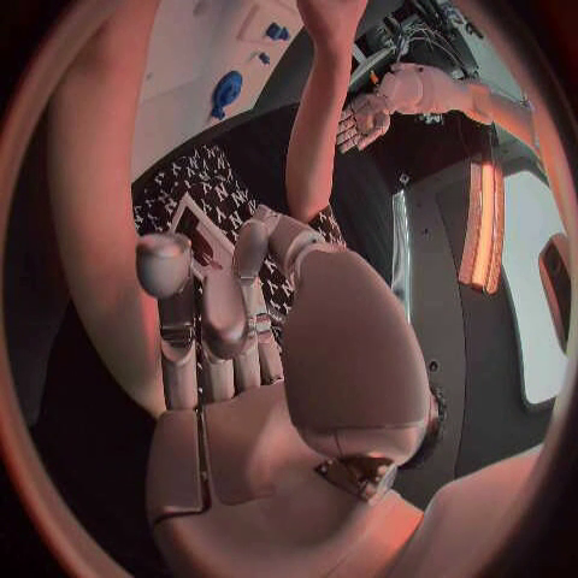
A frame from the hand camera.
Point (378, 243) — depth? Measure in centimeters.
about 155.9 centimeters

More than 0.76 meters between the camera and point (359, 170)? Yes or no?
yes

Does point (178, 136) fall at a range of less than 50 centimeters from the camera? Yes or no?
yes

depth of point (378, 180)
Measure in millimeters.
about 1866 millimeters

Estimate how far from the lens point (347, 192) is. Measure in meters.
about 1.265 meters

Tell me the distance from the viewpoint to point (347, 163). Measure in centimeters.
about 135.3 centimeters

